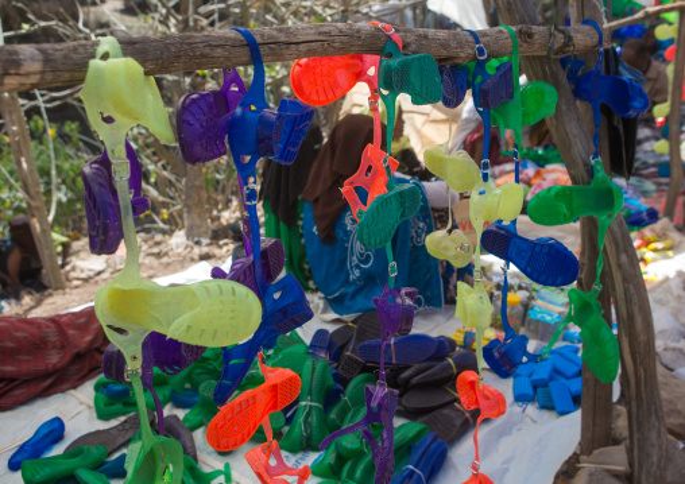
Need the hanging jelly sandal @ (182,309)'s length. (Unit: cm) -> close to 26 centimeters
Let's figure out how wide the hanging jelly sandal @ (182,309) is. (Unit: cm) -> Roughly 9 centimeters.
Compare the depth of the orange plastic sandal @ (252,409) and the hanging jelly sandal @ (182,309). Which is farther? -> That would be the orange plastic sandal.
